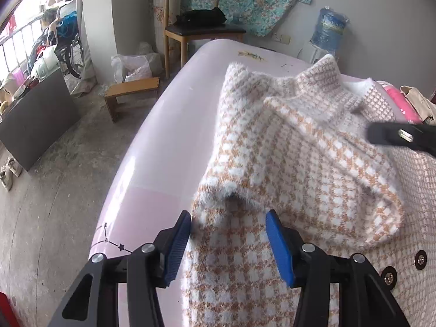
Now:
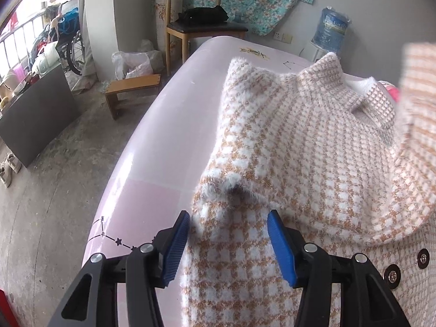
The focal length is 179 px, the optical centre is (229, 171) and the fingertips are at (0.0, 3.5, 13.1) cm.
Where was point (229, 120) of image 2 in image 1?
[225, 128]
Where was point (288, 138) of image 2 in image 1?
[284, 144]
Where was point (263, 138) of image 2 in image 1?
[258, 146]
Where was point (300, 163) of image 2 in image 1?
[295, 170]
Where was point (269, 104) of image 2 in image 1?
[266, 110]
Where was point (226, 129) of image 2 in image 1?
[223, 137]
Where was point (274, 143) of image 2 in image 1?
[269, 150]
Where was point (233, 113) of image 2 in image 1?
[230, 121]
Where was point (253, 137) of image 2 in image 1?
[249, 145]
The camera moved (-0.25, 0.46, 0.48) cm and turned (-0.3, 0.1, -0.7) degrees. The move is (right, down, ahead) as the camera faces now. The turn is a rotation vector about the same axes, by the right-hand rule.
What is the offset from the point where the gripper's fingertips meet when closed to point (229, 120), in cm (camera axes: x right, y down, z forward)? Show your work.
Match in image 1: (225, 128)
Lens distortion: small
Without the rotation = (225, 128) rotated by (0.3, -0.1, 0.7) degrees = (225, 127)
Disparity in y = 127 - 120 = 7 px, too small to triangulate
Depth by eye: about 15.3 cm
Right of the camera = (x - centre x) * depth / focal length = (229 - 229) * 15.3 / 179 = 0.0 cm
Down from the camera = (y - centre y) * depth / focal length = (120 - 171) * 15.3 / 179 = -4.4 cm
From the fingertips = (right, down, depth) - fingertips = (0.0, -4.4, 15.3) - (0.0, 3.5, 13.1) = (0.0, -7.9, 2.2) cm
If I closed now, would that point be between the fingertips? no
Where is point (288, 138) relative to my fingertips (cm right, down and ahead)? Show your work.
Match in image 1: (284, 144)
Lens distortion: small
Without the rotation = (284, 144) rotated by (0.3, -0.1, 0.7) degrees = (284, 144)
Disparity in y = 144 - 138 = 6 px, too small to triangulate
Depth by eye: about 16.3 cm
Right of the camera: about 5.6 cm
Down from the camera: about -3.1 cm
From the fingertips = (right, down, depth) - fingertips = (5.6, -3.1, 16.3) - (0.0, 3.5, 13.1) = (5.6, -6.6, 3.2) cm
If I closed now, would that point be between the fingertips? no
